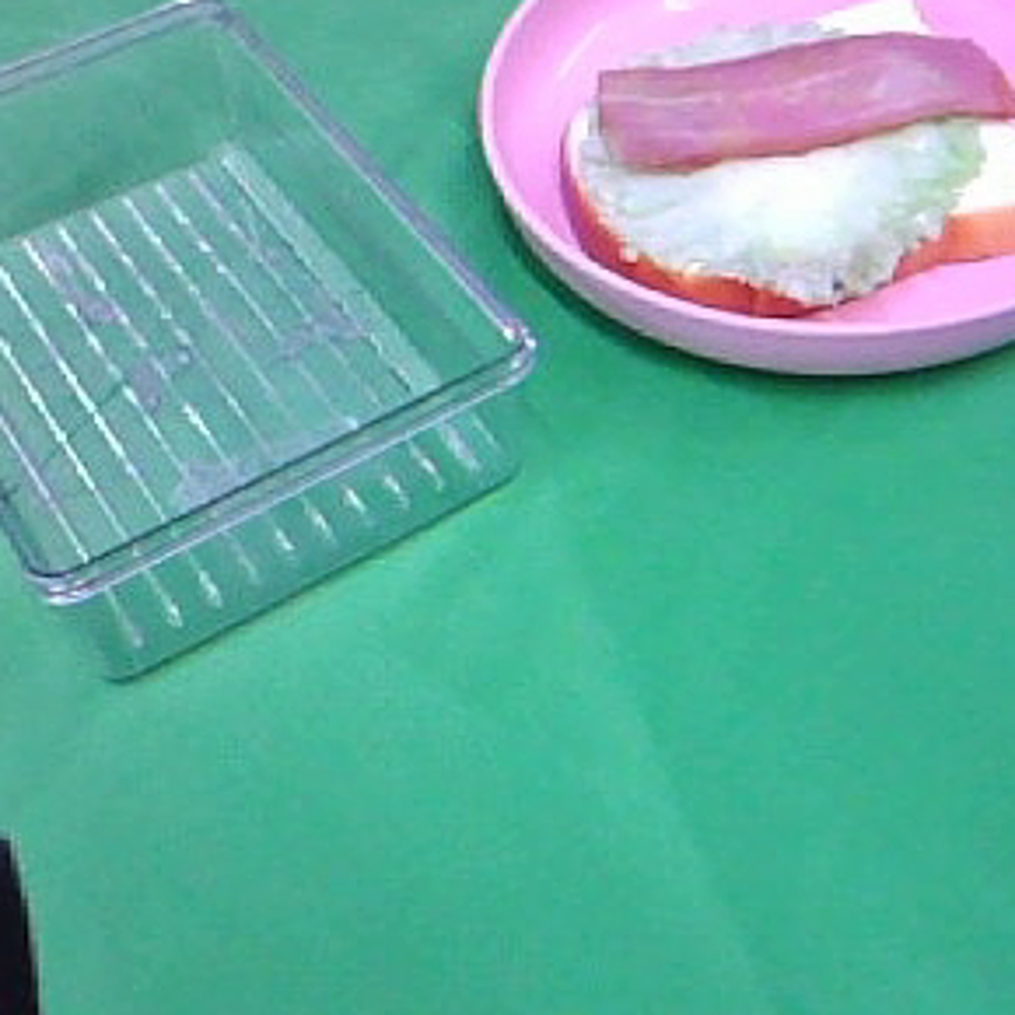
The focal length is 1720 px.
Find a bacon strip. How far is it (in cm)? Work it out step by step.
Pixel: (806, 96)
Edges: (600, 126), (998, 69)
Apparent span = sqrt((998 - 600)^2 + (126 - 69)^2) = 402 px
Real span: about 12.4 cm
Distance = focal length * real span / apparent span = 1720 * 12.4 / 402 = 53.1 cm
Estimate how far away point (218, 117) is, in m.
0.55
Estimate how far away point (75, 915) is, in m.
0.39
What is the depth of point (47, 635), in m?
0.44
